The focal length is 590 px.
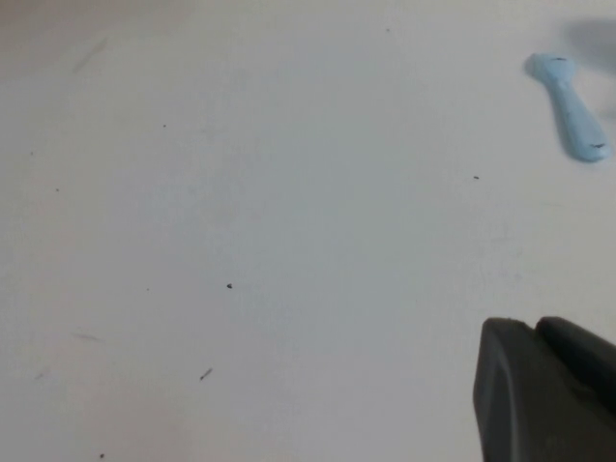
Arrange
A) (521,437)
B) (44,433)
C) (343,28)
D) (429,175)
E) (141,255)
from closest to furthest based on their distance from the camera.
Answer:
1. (521,437)
2. (44,433)
3. (141,255)
4. (429,175)
5. (343,28)

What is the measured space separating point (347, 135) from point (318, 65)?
0.111m

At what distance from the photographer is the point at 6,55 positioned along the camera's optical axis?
19.63 inches

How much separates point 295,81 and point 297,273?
0.214 meters

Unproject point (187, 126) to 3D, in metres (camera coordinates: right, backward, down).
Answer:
(-0.084, -0.413, -0.073)

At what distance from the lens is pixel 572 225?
33.2cm

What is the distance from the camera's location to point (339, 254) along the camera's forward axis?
313mm

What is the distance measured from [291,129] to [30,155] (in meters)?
0.171

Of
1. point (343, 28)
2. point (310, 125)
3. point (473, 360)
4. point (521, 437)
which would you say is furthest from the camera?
point (343, 28)

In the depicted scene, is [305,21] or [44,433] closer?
[44,433]

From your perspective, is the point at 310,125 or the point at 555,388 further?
the point at 310,125

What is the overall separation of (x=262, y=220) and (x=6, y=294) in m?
0.134

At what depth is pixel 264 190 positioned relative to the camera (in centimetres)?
35.6

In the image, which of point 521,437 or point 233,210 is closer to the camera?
point 521,437

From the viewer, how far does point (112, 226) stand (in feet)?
1.083

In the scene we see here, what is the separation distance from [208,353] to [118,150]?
0.604 feet

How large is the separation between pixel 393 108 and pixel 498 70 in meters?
0.111

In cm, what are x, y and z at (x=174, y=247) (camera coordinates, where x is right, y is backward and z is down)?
(-7.2, -31.6, 0.9)

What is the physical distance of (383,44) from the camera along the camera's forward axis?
20.40 inches

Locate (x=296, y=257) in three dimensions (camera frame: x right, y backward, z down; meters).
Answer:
(-0.006, -0.311, 0.014)

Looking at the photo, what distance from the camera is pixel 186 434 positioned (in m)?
0.233

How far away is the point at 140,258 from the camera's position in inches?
12.22

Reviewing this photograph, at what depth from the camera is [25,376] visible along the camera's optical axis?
25.3 cm
